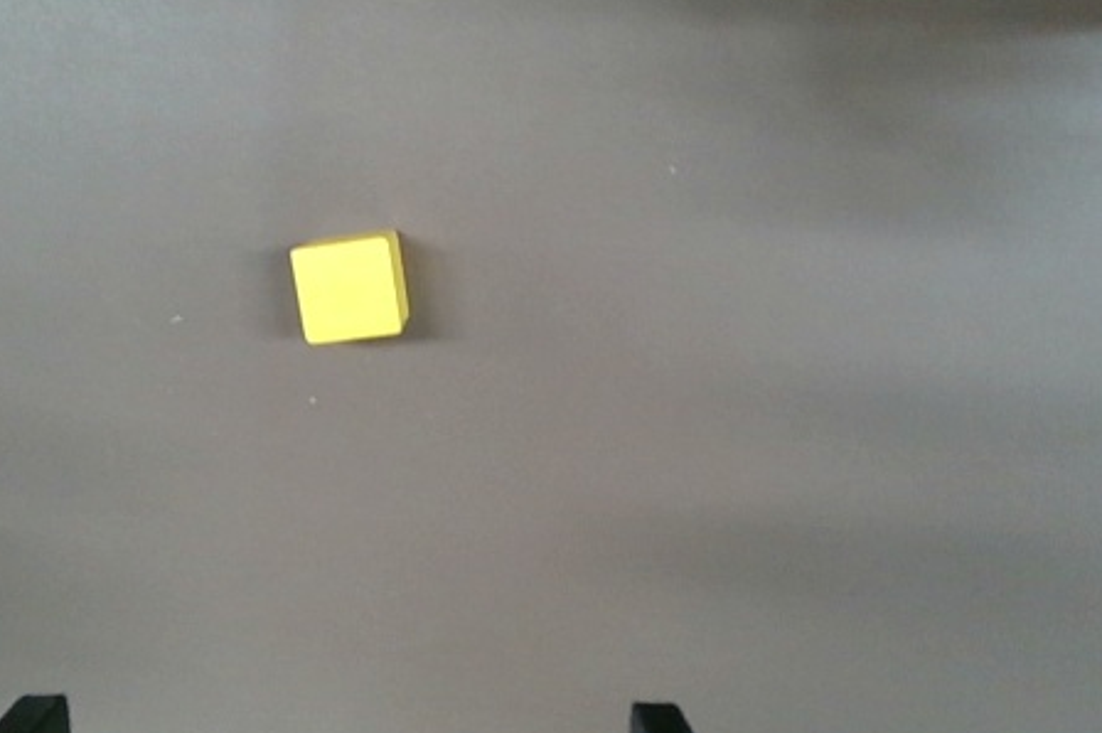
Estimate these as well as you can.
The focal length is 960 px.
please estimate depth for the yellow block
48.2 cm
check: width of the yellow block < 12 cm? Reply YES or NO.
YES
